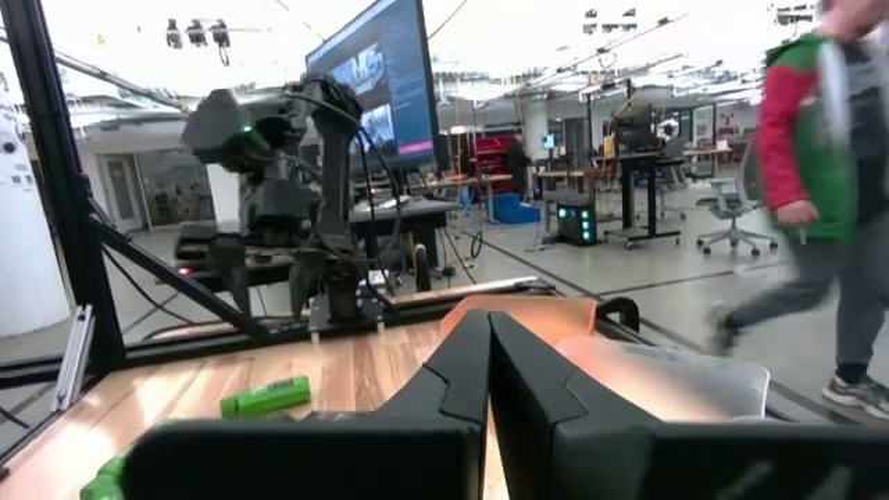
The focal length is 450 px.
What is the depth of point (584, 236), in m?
5.541
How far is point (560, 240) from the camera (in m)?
5.834
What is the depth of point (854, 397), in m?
1.998
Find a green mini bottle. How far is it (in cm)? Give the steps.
Pixel: (282, 395)
Edge pixels: (222, 412), (308, 387)
Size in pixels = √((308 − 222)² + (412 − 387)²) = 90 px
Actual size ≈ 9.7 cm
Distance = focal length × actual size / size in pixels = 450 × 9.7 / 90 = 48.5 cm
